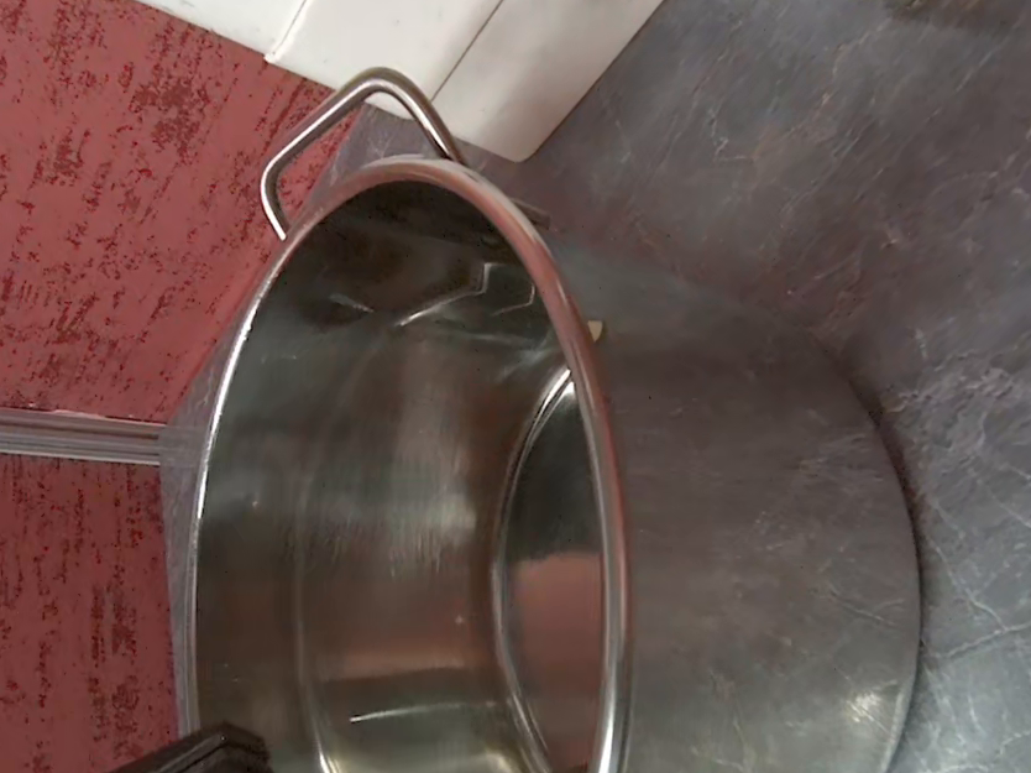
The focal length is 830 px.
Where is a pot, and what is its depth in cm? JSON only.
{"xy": [551, 517], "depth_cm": 42.0}
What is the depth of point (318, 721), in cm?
37.2
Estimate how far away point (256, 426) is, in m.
0.365
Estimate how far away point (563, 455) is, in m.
0.419
